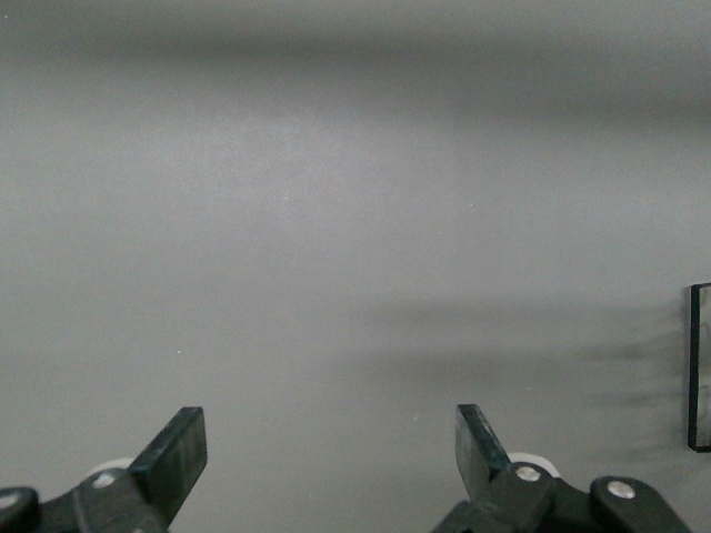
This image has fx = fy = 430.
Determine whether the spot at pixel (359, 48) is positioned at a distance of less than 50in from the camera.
yes
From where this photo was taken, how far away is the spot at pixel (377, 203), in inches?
21.3in
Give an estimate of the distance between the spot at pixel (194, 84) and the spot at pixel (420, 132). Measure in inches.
11.2in
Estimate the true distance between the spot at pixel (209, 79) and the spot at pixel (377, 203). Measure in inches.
10.1in
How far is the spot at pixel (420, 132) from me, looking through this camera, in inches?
20.9in
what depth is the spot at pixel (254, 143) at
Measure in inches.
21.0in
